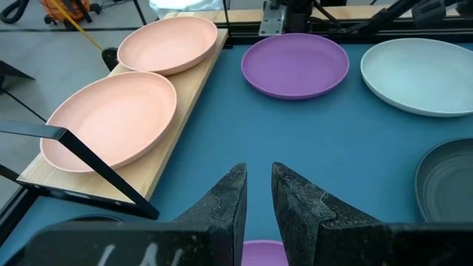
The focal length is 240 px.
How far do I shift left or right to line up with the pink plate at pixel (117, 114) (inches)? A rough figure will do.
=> 8 inches to the left
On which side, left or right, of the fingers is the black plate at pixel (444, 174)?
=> right
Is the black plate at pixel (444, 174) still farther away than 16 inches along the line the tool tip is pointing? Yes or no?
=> no
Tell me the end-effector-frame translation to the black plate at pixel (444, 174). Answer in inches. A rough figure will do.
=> 10 inches to the right; 4 inches down; 7 inches forward
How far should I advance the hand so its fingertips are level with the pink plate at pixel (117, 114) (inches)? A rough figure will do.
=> 11 inches
